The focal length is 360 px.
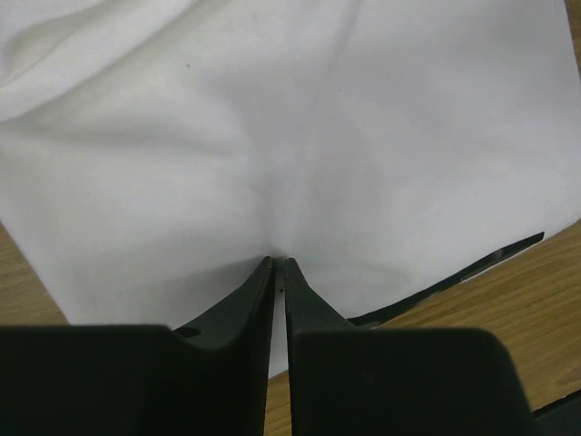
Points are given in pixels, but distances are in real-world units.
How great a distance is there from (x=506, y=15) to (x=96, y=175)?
173 millimetres

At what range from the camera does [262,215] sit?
0.143 m

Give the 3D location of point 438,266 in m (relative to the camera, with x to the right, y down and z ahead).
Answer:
(0.073, 0.022, 0.176)

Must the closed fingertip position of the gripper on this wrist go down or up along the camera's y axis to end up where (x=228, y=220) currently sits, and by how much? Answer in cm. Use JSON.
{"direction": "up", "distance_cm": 2.0}

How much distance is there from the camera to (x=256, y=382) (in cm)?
7.0

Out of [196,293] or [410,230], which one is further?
[410,230]

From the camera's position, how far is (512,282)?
8.08 inches

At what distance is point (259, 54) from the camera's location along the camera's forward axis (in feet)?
0.405

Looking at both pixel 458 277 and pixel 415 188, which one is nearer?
pixel 415 188

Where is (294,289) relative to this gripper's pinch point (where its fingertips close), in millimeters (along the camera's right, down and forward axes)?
(7, 2, -41)

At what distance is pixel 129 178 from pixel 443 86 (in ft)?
0.427

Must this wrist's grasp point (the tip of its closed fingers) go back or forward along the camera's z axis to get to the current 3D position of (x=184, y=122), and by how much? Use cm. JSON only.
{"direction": "back", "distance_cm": 2.7}

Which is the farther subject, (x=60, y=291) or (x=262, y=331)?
(x=60, y=291)

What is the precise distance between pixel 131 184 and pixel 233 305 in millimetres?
63

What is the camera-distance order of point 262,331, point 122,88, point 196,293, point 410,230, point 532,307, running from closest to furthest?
point 262,331, point 122,88, point 196,293, point 410,230, point 532,307

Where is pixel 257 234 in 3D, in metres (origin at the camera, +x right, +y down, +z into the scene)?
(-0.014, 0.005, 0.145)

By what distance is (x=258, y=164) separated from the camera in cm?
13.6

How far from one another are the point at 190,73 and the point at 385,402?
0.390 ft

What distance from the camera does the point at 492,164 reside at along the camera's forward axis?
6.57 inches

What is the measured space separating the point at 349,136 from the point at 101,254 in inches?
4.14

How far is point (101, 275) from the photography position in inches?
5.20

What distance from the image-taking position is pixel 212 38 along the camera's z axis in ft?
0.389

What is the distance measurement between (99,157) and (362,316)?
13.2 centimetres

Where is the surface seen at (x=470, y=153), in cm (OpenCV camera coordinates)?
(8.2, -3.2, 16.2)

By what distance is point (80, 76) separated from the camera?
11.1cm

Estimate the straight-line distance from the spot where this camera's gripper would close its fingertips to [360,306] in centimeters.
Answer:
4.9

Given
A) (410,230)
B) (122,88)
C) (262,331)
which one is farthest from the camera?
(410,230)
